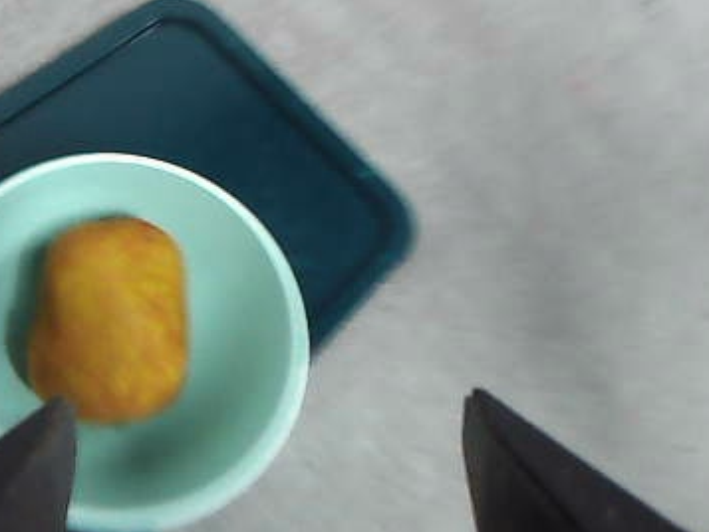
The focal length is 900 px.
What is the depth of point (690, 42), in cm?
53.2
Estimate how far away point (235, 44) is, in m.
0.42
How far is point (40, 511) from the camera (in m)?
0.11
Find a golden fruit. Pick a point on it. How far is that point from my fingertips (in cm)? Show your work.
Where the fingertips would meet: pixel (280, 420), depth ~ 12.3 cm
Golden fruit: pixel (110, 318), depth ~ 30.1 cm
Forward = object depth - fingertip depth = 30.1 - 12.3 = 17.8 cm
Right of the fingertips ~ -5.5 cm
Down from the fingertips ~ 0.9 cm
Total distance = sqrt(forward**2 + right**2 + down**2) = sqrt(17.8**2 + (-5.5)**2 + 0.9**2) = 18.7 cm
